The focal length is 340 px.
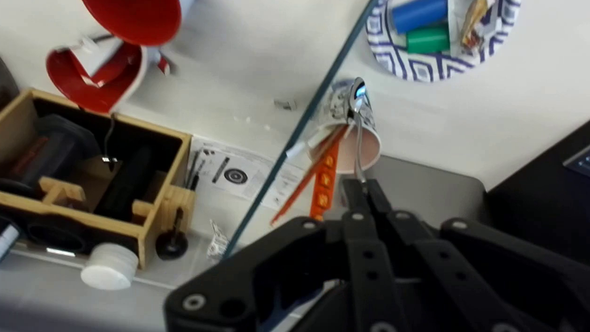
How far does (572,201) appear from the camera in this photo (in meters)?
0.467

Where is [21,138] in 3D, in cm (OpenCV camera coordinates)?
(-41.8, -4.3, 52.7)

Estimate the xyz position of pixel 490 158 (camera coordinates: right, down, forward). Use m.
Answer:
(0.309, -0.012, 0.541)

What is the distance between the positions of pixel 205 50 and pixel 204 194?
0.297m

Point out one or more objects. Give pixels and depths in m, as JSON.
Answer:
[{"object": "patterned paper cup", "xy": [367, 116], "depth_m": 0.393}]

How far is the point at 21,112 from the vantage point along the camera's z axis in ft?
1.696

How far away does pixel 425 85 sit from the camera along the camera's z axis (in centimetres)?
45.6

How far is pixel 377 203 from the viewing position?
5.55 inches

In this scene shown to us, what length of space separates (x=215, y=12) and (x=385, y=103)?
0.254 metres

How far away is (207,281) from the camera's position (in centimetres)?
9.2

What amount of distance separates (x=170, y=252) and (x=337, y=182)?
0.907ft

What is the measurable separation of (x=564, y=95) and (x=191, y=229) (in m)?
0.595

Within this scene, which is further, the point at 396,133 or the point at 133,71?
the point at 396,133

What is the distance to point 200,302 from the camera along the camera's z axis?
0.278 ft

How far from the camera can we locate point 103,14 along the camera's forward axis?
1.036 feet

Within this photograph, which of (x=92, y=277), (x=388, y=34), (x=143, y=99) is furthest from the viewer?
(x=143, y=99)

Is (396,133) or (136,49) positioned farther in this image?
(396,133)

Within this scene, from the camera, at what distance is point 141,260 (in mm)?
498
